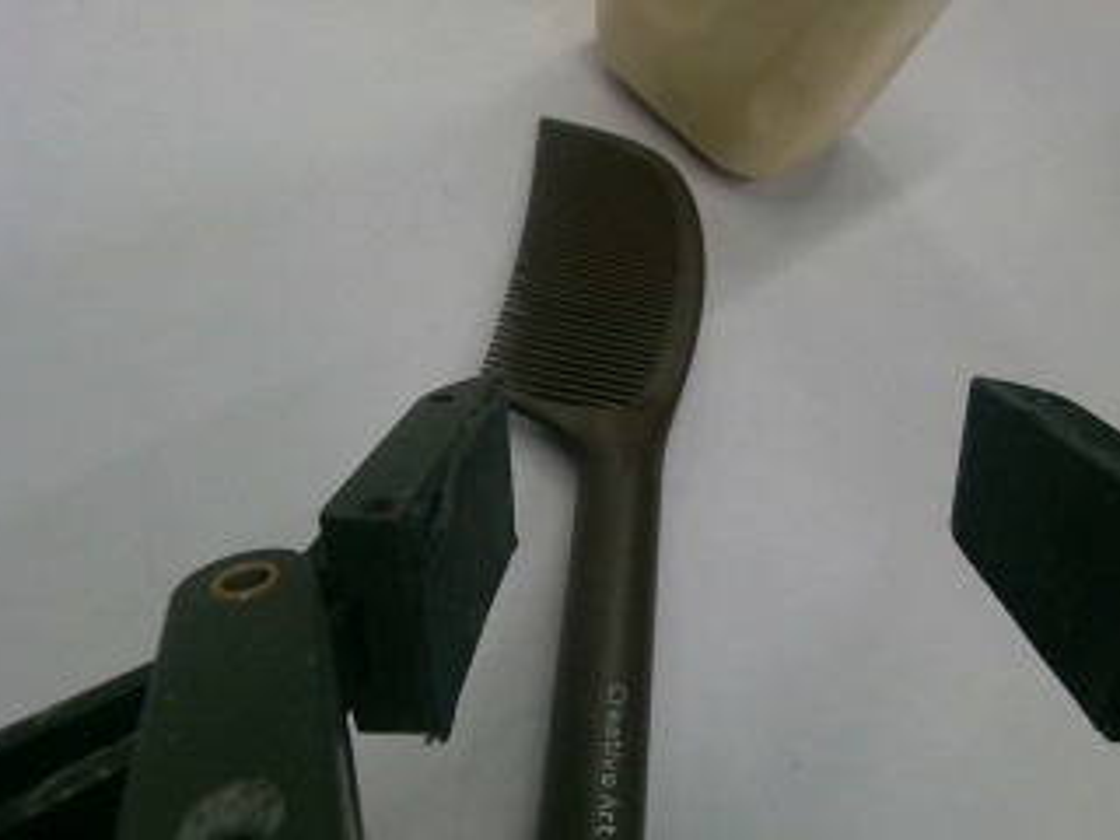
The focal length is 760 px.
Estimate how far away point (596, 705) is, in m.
0.136
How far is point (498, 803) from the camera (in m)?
0.140
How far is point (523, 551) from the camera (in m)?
0.165
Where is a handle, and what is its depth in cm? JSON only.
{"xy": [593, 803], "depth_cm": 12.7}
